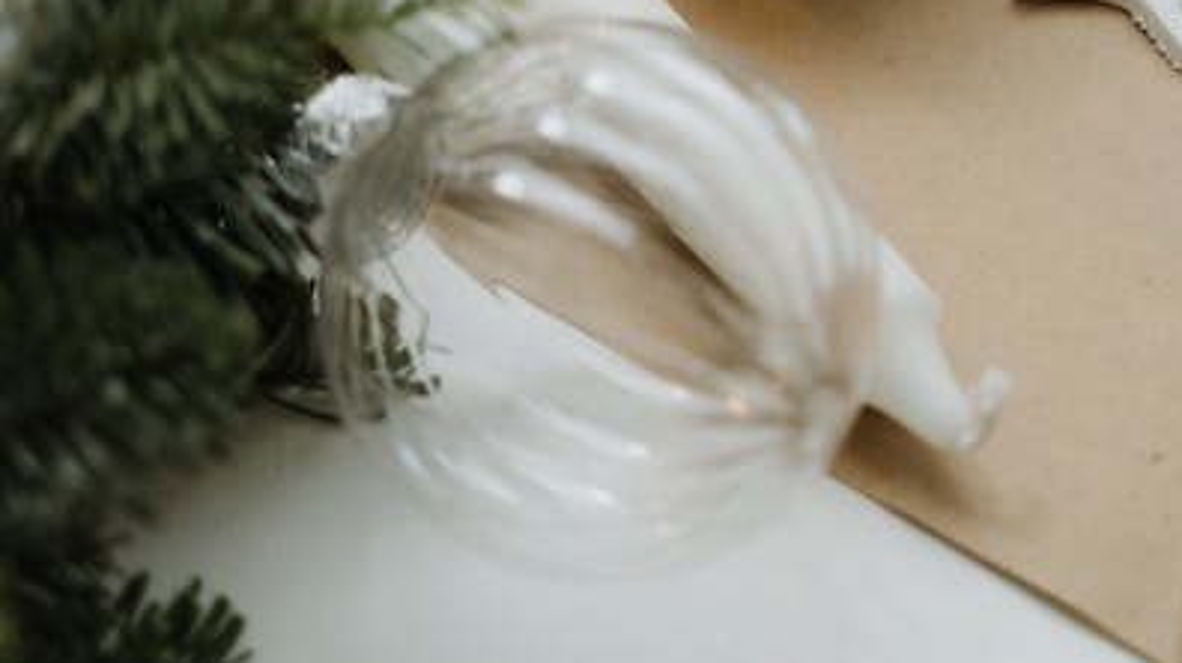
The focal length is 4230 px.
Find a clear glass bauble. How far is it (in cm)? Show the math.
Location: (598, 297)
Opposite edges: (335, 129), (843, 428)
Apparent size = √((843 − 335)² + (428 − 129)²) = 589 px
Actual size ≈ 8.7 cm
Distance from the camera = focal length × actual size ÷ apparent size = 4230 × 8.7 ÷ 589 = 62.5 cm
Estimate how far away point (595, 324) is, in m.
0.65
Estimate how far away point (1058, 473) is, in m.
0.67
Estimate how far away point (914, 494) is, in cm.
66.5
